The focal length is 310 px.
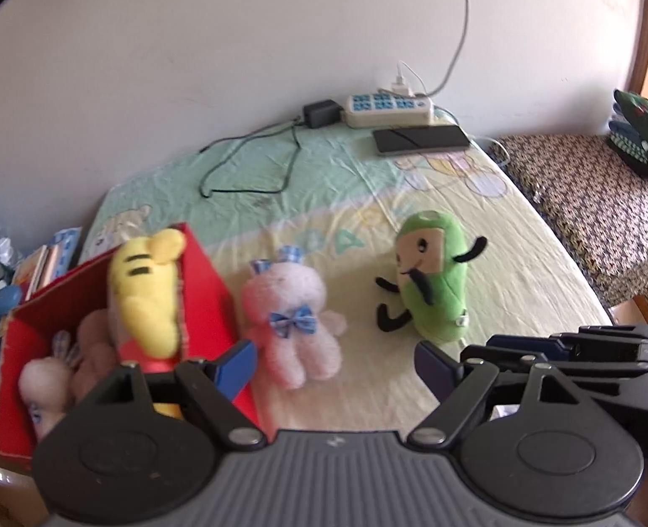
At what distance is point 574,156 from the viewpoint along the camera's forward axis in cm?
61.8

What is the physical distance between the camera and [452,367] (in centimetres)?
10.4

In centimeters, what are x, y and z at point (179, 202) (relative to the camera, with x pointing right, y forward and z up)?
(-25.6, 50.3, 10.7)

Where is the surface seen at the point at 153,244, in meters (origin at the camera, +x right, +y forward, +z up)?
(-0.127, 0.209, 0.014)

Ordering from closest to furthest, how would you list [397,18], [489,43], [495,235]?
[495,235] < [397,18] < [489,43]

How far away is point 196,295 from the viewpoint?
0.771 ft

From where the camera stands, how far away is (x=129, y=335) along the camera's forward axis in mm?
186

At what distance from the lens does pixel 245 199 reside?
0.473m

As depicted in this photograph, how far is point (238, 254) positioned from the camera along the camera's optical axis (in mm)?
403

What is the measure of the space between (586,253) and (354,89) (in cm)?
58.0

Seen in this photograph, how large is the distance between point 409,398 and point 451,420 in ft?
0.724

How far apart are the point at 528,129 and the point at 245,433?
3.316 feet

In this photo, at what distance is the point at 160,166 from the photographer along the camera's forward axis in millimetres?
604

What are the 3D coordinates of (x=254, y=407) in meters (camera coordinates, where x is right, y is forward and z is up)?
(-0.069, 0.274, -0.138)

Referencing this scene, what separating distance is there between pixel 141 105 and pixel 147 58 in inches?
4.03

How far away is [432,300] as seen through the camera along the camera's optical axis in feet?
0.819

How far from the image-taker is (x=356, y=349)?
0.983 ft

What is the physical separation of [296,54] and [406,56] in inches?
9.14

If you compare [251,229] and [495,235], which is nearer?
[495,235]

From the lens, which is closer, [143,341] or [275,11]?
[143,341]

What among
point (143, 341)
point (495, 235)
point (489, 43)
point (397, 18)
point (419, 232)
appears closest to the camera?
point (143, 341)

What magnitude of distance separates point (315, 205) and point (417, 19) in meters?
0.464

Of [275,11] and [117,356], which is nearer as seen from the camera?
[117,356]
